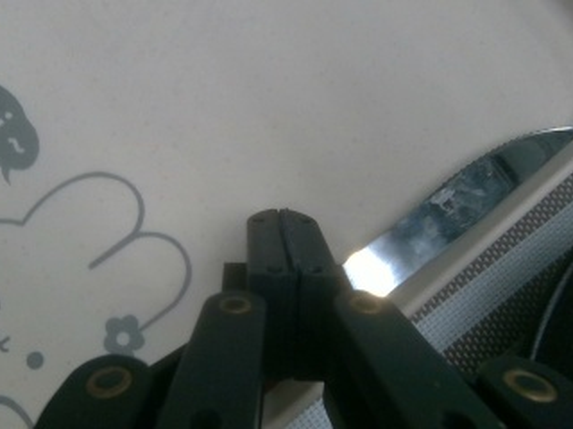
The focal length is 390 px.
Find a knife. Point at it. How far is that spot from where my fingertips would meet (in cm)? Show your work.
Where the fingertips would meet: pixel (273, 244), depth ≈ 11.2 cm
Knife: pixel (378, 265), depth ≈ 11.0 cm
Forward = object depth − fingertip depth = 11.0 − 11.2 = -0.2 cm
Right of the fingertips ≈ 3.0 cm
Down from the fingertips ≈ 0.6 cm
Total distance = √(forward² + right² + down²) = √((-0.2)² + 3.0² + 0.6²) = 3.1 cm
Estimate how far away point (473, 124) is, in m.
0.12
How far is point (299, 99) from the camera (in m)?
0.12
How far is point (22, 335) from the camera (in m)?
0.10
